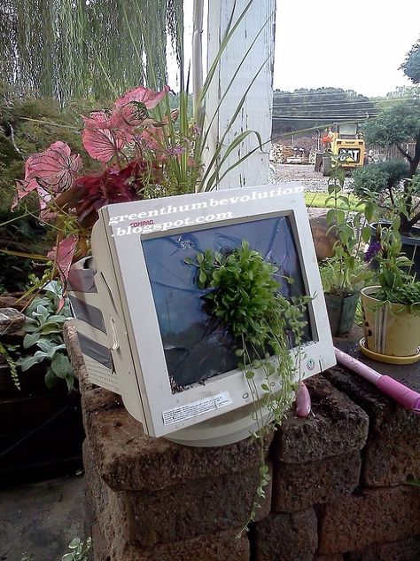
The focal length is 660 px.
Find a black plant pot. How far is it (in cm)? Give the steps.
Location: (341, 312)
Edges: (338, 335), (344, 296)
Size in pixels = sqrt((344 - 338)^2 + (335 - 296)^2) = 39 px
Actual size ≈ 9.4 cm
Distance = focal length * actual size / size in pixels = 660 * 9.4 / 39 = 159.1 cm
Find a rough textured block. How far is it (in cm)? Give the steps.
Location: (152, 454)
Edges: (87, 434), (259, 464)
Size in pixels = sqrt((259 - 87)^2 + (464 - 434)^2) = 175 px
Actual size ≈ 31.8 cm
Distance = focal length * actual size / size in pixels = 660 * 31.8 / 175 = 119.9 cm
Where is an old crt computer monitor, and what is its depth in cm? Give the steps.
Location: (173, 316)
Edges: (133, 414), (250, 188)
Size in pixels = sqrt((250 - 133)^2 + (414 - 188)^2) = 254 px
Actual size ≈ 42.0 cm
Distance = focal length * actual size / size in pixels = 660 * 42.0 / 254 = 109.1 cm
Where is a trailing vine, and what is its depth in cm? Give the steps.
Location: (257, 334)
Edges: (241, 243), (254, 517)
Size in pixels = sqrt((254 - 241)^2 + (517 - 243)^2) = 274 px
Actual size ≈ 46.3 cm
Distance = focal length * actual size / size in pixels = 660 * 46.3 / 274 = 111.5 cm
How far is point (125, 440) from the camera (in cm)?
121.2
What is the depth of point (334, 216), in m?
1.507
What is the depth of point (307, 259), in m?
1.198
